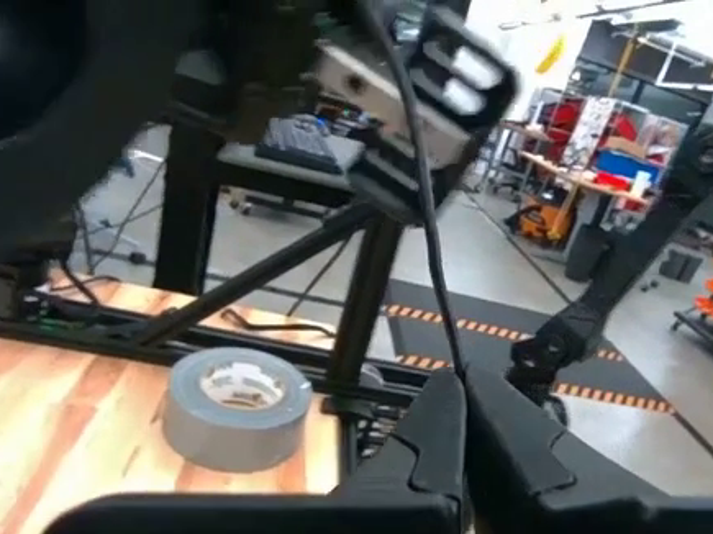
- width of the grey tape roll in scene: 12.6cm
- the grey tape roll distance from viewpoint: 53.2cm
